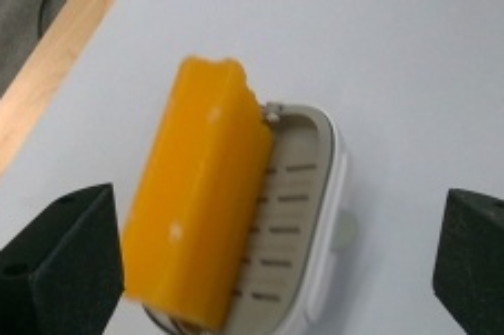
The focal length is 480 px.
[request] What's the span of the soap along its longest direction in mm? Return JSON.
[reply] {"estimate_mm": 114}
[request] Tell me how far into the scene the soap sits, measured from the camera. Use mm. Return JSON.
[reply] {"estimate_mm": 205}
